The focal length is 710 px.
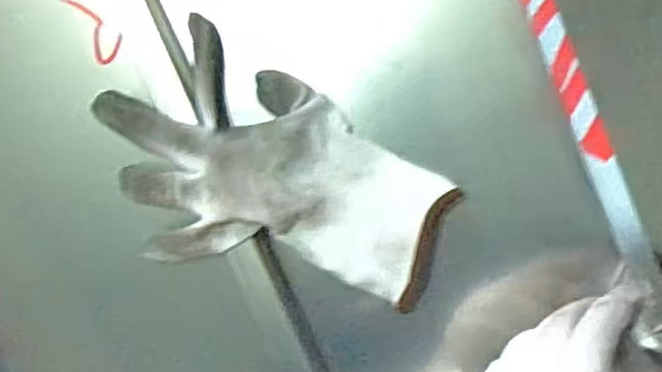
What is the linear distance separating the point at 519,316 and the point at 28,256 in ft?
1.521

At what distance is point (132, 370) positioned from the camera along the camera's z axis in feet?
2.526

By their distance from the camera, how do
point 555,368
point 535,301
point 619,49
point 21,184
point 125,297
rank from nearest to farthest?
1. point 555,368
2. point 535,301
3. point 21,184
4. point 125,297
5. point 619,49

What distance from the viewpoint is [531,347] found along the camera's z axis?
355mm

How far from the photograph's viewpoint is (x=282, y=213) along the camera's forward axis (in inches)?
14.57

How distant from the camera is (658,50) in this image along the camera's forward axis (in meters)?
0.989

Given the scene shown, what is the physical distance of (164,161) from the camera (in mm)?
383

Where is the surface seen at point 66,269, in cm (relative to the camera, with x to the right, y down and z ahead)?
(-26.9, 8.5, 72.1)

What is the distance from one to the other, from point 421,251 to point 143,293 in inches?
20.02

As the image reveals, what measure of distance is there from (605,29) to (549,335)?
76.4cm

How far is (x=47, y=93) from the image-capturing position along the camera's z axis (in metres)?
0.720

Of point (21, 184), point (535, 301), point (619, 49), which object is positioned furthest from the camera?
point (619, 49)

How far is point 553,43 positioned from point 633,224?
100 millimetres

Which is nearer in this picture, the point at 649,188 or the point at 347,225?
the point at 347,225

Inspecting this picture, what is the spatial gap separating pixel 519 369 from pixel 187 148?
0.203 metres

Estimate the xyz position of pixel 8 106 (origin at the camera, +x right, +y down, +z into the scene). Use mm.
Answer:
(-307, -76, 674)

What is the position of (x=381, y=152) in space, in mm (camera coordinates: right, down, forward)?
(29, -19, 401)

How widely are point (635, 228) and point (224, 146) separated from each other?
217mm

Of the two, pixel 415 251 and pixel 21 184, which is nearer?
pixel 415 251

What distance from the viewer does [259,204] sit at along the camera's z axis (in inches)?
14.60

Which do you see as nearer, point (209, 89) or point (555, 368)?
point (555, 368)

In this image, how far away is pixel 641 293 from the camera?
1.184 feet

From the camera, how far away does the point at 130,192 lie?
0.411 meters
